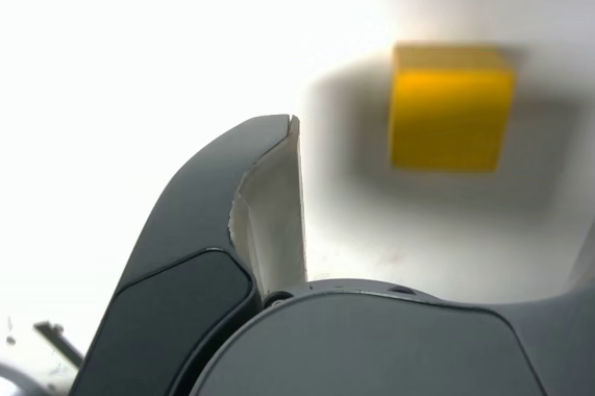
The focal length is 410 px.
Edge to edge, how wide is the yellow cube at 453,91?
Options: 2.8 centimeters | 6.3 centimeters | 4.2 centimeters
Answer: 4.2 centimeters
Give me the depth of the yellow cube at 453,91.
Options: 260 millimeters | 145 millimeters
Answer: 145 millimeters
